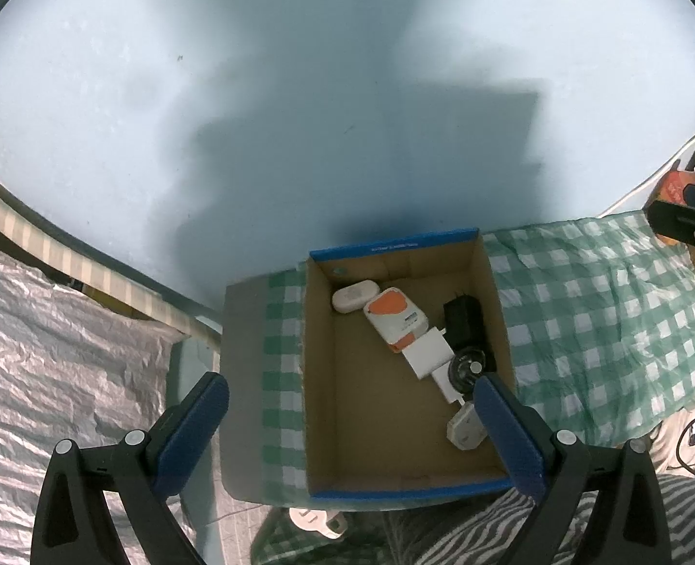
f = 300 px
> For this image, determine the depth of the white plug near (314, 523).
Approximately 723mm.
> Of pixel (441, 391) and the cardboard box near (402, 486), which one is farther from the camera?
Pixel (441, 391).
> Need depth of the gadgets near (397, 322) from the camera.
Approximately 423mm.
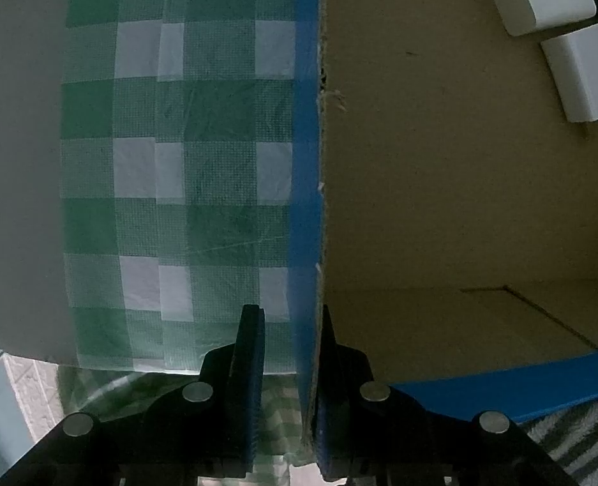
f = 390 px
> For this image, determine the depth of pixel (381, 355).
Approximately 151mm.
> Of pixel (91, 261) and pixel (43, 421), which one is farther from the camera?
Pixel (43, 421).
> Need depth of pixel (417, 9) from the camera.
Approximately 170mm.
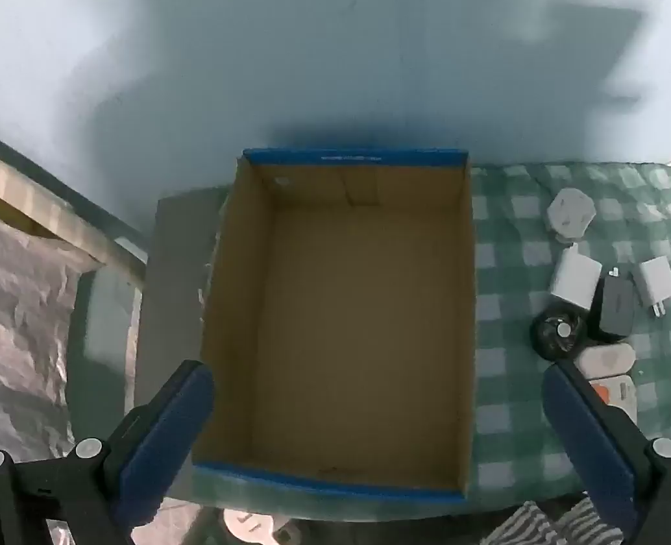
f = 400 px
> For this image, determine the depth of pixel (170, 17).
Approximately 271mm.
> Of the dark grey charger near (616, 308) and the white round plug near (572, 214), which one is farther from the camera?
The white round plug.
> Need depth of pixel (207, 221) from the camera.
Approximately 502mm.
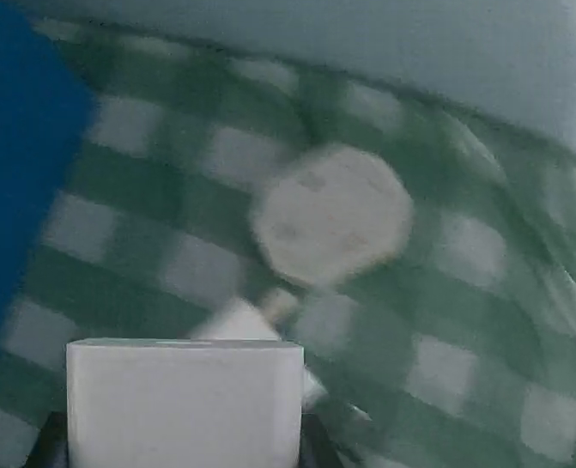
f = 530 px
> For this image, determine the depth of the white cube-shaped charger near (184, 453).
Approximately 96mm.
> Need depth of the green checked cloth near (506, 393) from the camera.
Approximately 233mm.
